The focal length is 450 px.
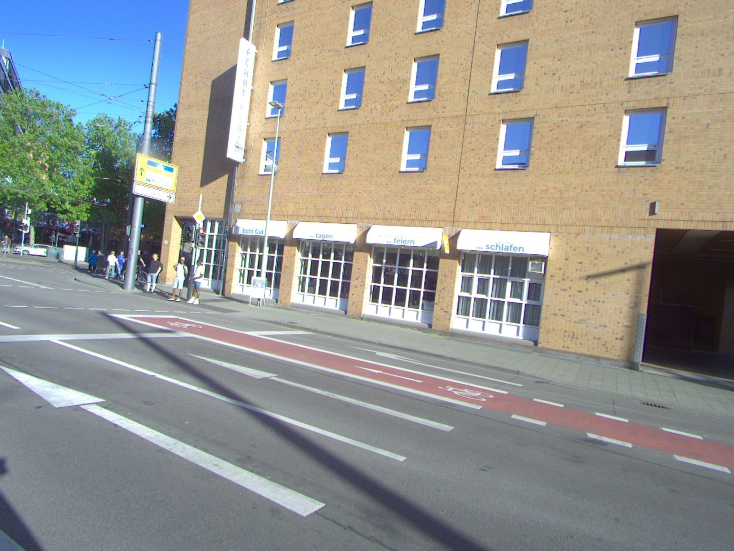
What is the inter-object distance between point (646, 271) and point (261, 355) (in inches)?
483

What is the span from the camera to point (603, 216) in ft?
50.0

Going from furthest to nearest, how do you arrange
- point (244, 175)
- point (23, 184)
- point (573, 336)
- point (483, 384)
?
point (23, 184), point (244, 175), point (573, 336), point (483, 384)

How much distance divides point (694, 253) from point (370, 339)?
47.3ft

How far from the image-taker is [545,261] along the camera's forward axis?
16192 mm

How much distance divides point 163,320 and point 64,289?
8.15 meters

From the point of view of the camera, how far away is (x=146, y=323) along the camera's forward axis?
11.2 meters

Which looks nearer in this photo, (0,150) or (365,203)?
(365,203)

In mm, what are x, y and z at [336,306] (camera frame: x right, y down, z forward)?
(-1399, 1321, 20132)

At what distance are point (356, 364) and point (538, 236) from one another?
9.48 metres

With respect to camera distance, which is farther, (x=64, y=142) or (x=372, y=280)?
(x=64, y=142)

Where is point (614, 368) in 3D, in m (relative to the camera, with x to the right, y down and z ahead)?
(7.53, 2.75, 14.17)

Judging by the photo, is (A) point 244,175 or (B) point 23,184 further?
(B) point 23,184

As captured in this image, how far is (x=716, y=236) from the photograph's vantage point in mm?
15105

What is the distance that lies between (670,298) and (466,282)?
58.7ft

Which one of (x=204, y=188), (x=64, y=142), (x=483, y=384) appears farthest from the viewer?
(x=64, y=142)

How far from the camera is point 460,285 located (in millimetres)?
17571

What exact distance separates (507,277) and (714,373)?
7.05 meters

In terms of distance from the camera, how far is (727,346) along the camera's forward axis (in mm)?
26709

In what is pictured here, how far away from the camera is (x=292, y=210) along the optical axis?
21.3 m

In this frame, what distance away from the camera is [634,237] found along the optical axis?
14791mm

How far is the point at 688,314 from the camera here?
82.7 ft

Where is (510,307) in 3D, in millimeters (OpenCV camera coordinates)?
(5194, 1122, 16746)
